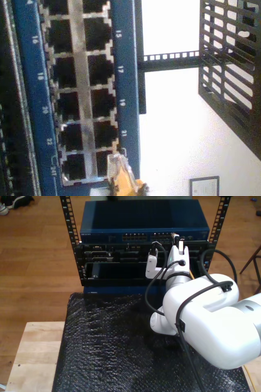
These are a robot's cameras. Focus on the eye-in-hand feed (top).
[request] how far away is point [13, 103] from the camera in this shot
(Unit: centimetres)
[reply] 15.0 cm.
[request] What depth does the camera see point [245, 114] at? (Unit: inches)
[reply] 17.7 in.
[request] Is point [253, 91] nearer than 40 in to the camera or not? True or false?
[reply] True.
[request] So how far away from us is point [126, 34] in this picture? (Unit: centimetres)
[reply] 15.7 cm.
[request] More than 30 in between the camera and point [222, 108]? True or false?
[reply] False.
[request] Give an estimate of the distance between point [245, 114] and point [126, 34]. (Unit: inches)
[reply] 12.8 in.
